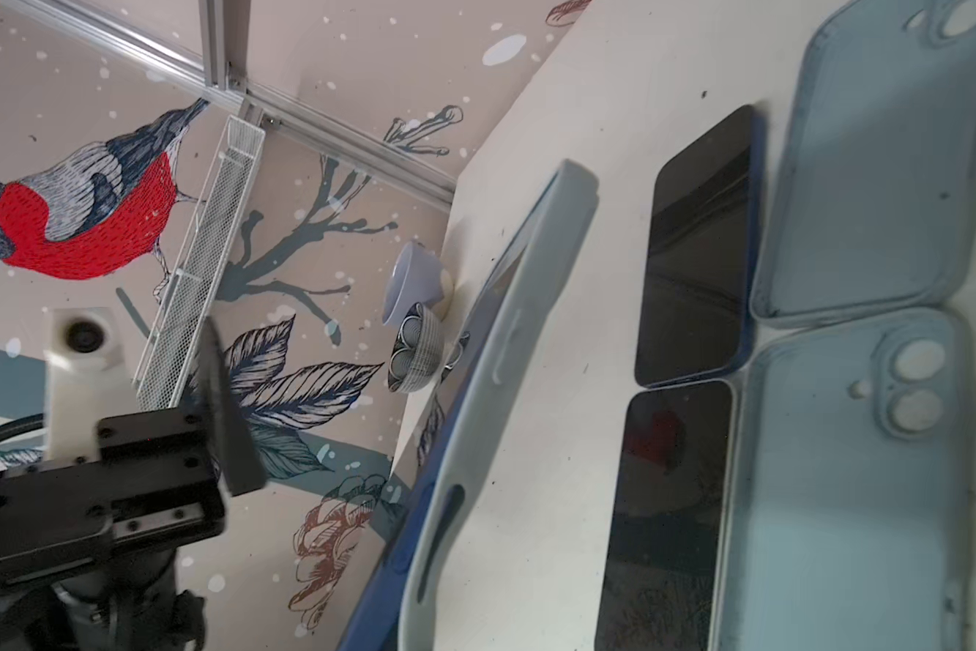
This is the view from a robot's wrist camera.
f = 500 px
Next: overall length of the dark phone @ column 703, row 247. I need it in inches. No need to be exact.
6 inches
